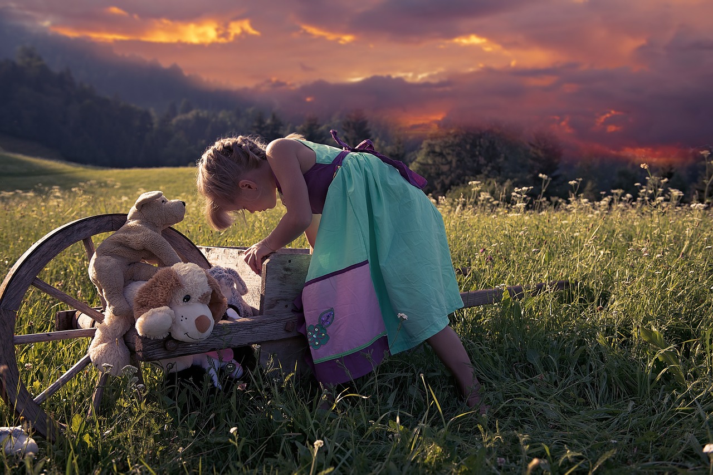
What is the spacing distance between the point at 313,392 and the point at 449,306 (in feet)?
2.76

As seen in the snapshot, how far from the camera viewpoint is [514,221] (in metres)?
4.85

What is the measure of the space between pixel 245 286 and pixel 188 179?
25475 millimetres

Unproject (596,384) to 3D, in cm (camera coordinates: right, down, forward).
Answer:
(123, 75, 262)

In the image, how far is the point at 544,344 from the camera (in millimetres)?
2879

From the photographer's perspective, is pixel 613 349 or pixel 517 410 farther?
pixel 613 349

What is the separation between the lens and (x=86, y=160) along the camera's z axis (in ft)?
235

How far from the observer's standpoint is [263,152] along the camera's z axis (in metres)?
2.67

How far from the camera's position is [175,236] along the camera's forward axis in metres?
2.65

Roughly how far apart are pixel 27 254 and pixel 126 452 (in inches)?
34.8

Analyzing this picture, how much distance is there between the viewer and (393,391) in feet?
8.25

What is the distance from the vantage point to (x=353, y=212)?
2.52m

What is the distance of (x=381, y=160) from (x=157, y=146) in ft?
266

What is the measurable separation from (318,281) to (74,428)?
115 cm

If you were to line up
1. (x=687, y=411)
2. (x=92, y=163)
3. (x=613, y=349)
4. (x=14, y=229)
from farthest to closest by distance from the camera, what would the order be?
(x=92, y=163) → (x=14, y=229) → (x=613, y=349) → (x=687, y=411)

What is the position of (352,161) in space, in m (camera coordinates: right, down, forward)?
(-0.02, -0.41, 2.72)

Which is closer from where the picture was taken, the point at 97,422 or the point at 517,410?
the point at 97,422

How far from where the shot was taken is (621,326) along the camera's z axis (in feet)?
10.2

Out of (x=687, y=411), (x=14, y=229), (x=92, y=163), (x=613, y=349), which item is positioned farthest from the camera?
(x=92, y=163)

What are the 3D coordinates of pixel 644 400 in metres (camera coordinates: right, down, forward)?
(1.40, 0.79, 2.47)

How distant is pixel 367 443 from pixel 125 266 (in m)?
1.25

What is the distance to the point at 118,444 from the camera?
1.95 m
